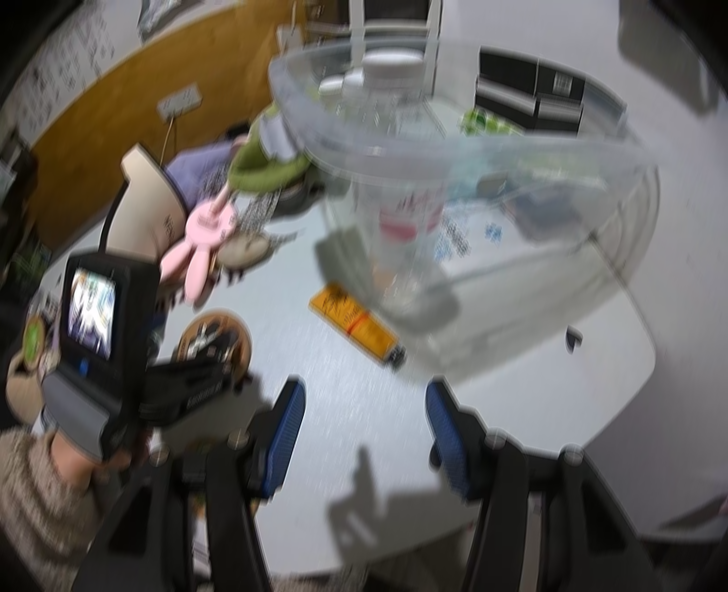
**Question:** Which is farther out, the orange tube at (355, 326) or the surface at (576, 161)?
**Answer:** the orange tube at (355, 326)

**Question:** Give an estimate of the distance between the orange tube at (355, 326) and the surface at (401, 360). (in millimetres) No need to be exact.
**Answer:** 54 millimetres

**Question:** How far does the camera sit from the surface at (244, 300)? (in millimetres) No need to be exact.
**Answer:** 297 millimetres

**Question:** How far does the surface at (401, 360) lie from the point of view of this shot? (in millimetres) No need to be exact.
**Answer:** 262 millimetres

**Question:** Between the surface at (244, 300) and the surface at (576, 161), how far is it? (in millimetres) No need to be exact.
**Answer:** 324 millimetres

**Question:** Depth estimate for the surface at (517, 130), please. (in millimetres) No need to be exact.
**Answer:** 234 millimetres

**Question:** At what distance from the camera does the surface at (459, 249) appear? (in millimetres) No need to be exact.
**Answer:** 289 millimetres

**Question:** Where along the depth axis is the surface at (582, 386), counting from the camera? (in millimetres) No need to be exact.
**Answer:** 234 millimetres

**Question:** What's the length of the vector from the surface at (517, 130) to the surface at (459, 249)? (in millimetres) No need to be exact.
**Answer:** 164 millimetres

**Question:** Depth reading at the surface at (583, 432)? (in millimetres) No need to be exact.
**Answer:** 212 millimetres

